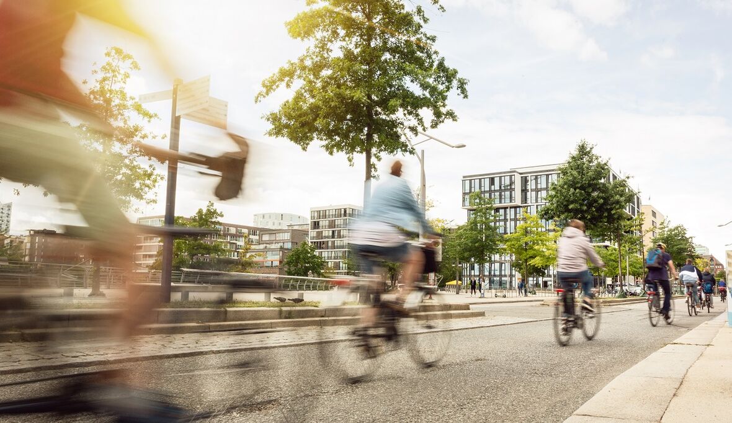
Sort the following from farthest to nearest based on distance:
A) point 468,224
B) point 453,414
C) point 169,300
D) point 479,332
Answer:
point 468,224 → point 479,332 → point 453,414 → point 169,300

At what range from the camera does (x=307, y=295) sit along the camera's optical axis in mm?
5410

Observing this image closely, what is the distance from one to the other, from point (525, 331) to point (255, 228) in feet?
26.6

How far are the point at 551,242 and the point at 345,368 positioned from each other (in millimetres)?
36643

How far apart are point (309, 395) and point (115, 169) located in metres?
2.57

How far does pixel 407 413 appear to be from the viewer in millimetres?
3486

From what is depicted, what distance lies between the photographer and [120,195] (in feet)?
6.59

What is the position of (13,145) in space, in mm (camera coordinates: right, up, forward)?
(-1075, 201, 1671)

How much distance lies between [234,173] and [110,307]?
70 centimetres

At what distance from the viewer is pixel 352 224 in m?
5.33

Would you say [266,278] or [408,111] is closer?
[266,278]

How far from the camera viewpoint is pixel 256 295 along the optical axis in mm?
2631

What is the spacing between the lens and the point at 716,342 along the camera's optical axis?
740cm

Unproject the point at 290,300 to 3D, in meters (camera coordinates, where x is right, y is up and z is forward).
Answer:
(-0.51, -0.61, 3.74)

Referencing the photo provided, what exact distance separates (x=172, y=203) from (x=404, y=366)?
365cm

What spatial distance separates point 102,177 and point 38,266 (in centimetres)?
36

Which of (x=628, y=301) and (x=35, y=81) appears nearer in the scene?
(x=35, y=81)

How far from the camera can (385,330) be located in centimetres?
492

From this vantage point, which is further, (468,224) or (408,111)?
(468,224)

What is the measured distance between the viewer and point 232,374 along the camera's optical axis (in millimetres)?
3625

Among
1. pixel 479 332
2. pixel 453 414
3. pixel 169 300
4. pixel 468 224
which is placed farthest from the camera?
pixel 468 224

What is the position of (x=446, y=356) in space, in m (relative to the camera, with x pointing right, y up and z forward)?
(0.89, -1.60, 6.05)

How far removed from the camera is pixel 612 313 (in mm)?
17094
